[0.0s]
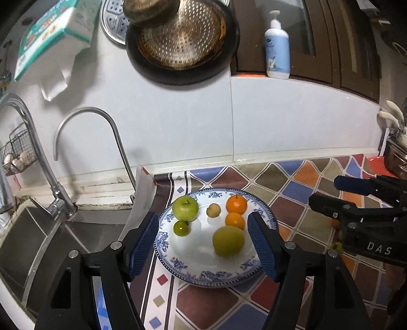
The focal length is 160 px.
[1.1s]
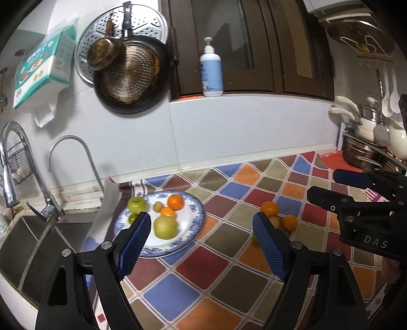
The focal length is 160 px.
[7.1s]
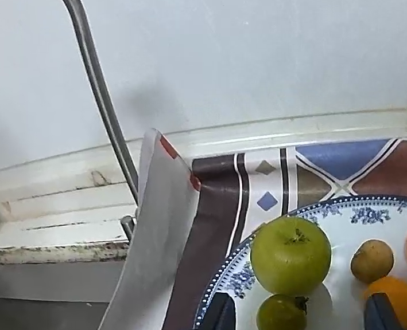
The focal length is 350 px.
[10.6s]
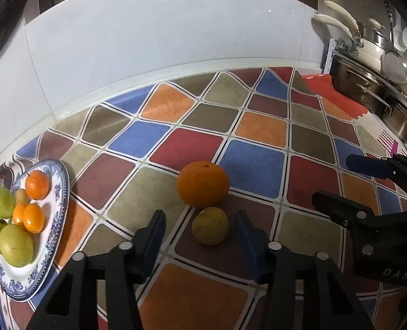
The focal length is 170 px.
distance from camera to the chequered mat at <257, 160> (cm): 18.0
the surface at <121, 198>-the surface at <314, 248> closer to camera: surface at <314, 248>
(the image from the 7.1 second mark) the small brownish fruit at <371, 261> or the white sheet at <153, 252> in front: small brownish fruit
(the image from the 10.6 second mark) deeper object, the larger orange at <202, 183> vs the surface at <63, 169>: surface at <63, 169>
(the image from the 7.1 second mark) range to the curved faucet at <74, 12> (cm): 18.6
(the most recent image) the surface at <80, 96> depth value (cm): 21.2
